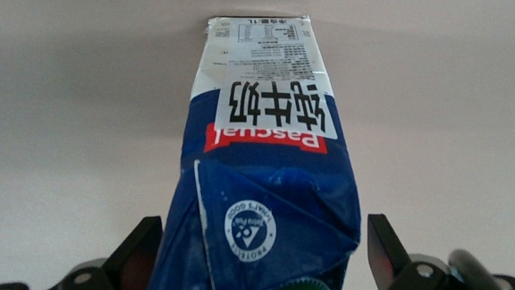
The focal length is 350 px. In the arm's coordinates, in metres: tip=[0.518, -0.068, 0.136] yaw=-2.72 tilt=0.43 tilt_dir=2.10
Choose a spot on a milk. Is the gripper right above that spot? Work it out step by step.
Milk: pixel (265, 146)
Where the gripper would land: (264, 80)
Offset right in the image ≈ 0.001 m
Offset up in the image ≈ 0.052 m (measured parallel to the ground, though from here the point appears below the landing spot)
Image right, in the arm's axes = (cos(yaw), sin(yaw)) = (cos(-2.72), sin(-2.72)) = (-0.912, -0.409)
Image up, in the arm's axes = (-sin(yaw), cos(yaw)) = (0.409, -0.912)
Move = offset right × image right + offset up × image up = 0.001 × (-0.912, -0.409) + 0.052 × (0.409, -0.912) = (0.020, -0.048) m
Target = tip + move = (0.518, -0.068) + (0.020, -0.048) = (0.538, -0.116) m
Distance to move = √(0.020² + (-0.048)²) = 0.052 m
Lined up (within 0.02 m)? 0.052 ≥ 0.02, so no
